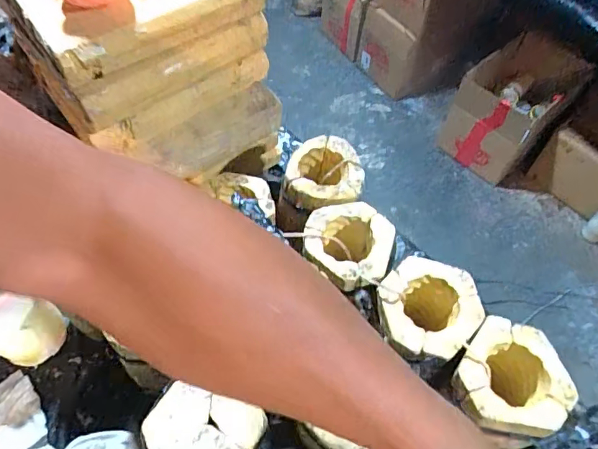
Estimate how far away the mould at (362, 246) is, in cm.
48.7
